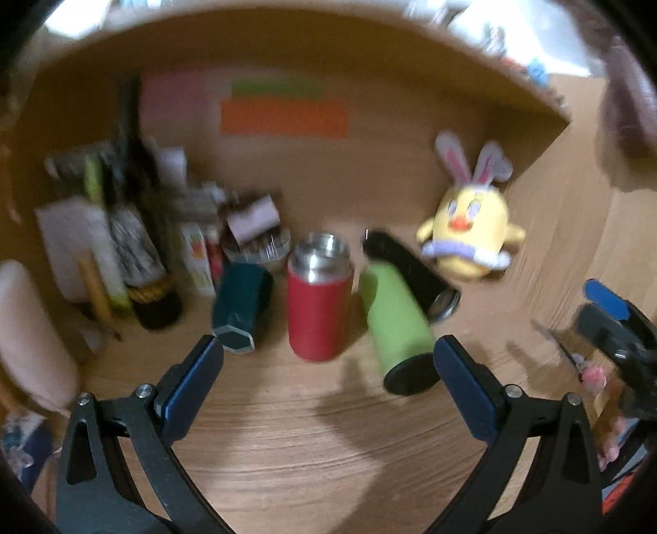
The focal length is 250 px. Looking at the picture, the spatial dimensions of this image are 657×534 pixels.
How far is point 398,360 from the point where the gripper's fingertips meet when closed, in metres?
0.110

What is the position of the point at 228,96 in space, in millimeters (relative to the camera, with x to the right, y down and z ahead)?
(-157, -267, 310)

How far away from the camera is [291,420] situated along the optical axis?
0.200 metres

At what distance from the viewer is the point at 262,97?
32.6cm

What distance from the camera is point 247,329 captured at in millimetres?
239

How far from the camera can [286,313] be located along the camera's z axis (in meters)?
0.332

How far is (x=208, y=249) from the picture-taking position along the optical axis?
316 mm

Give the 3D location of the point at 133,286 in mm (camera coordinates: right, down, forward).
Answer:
(-220, 23, 221)

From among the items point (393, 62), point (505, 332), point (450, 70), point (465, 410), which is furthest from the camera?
point (505, 332)

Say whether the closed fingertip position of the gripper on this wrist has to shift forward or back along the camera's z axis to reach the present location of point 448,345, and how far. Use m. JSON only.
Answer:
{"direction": "back", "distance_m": 0.034}

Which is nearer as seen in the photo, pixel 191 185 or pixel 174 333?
pixel 174 333

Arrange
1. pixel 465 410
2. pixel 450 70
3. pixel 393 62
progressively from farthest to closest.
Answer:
pixel 393 62 > pixel 450 70 > pixel 465 410

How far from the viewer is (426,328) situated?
237mm

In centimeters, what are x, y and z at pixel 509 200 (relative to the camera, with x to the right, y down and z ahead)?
(36.9, -13.2, 40.4)

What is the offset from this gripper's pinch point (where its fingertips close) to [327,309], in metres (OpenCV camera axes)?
(0.000, 0.005, 0.095)

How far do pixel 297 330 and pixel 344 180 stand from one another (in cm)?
29.5

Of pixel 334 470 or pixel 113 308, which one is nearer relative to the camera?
pixel 334 470

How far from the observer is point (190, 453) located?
0.148m

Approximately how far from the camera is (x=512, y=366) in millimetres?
256

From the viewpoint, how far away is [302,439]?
0.183 metres

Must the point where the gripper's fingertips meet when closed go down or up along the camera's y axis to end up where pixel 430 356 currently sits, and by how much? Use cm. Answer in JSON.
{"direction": "down", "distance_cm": 4.6}

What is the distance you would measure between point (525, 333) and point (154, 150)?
58.5cm

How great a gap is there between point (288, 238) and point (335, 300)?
0.198 metres

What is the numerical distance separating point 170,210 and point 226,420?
0.249 metres

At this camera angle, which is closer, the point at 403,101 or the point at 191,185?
the point at 191,185

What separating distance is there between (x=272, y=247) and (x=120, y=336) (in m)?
0.259

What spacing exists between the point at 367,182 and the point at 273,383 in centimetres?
36.9
